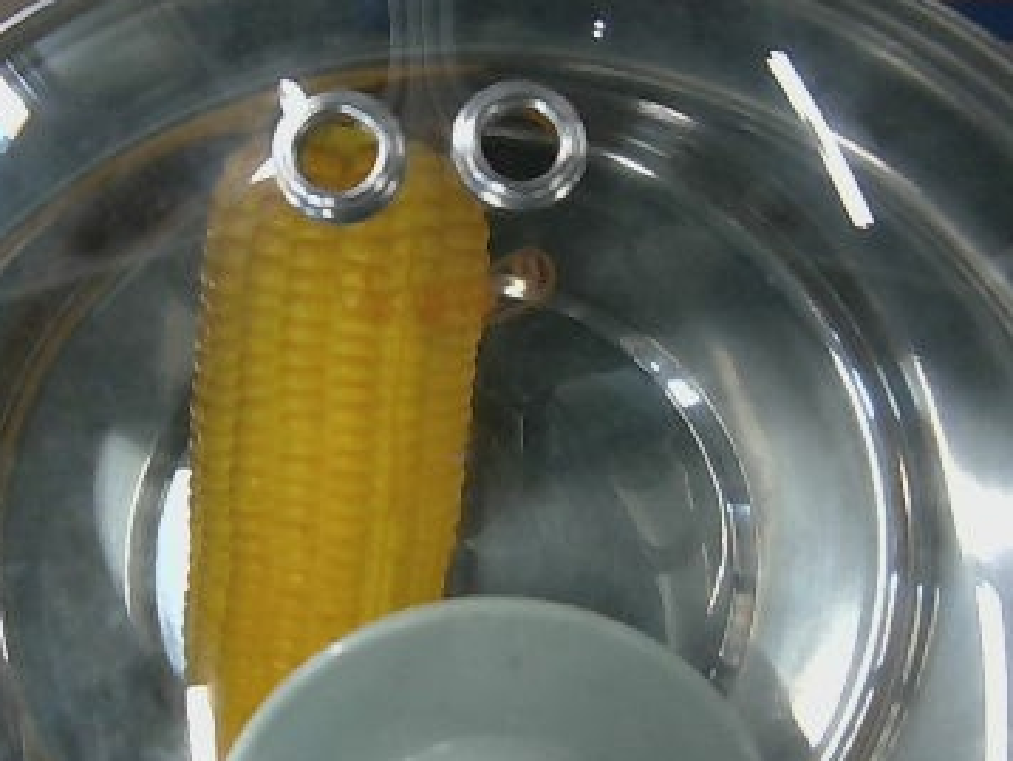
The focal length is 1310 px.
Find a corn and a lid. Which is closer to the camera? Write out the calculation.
Corn: pixel (335, 380), depth ≈ 21.9 cm
Lid: pixel (748, 329), depth ≈ 26.5 cm
Comparison: 21.9 < 26.5
Answer: corn
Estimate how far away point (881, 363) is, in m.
0.242
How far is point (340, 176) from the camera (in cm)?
19.8
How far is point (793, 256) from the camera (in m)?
0.239
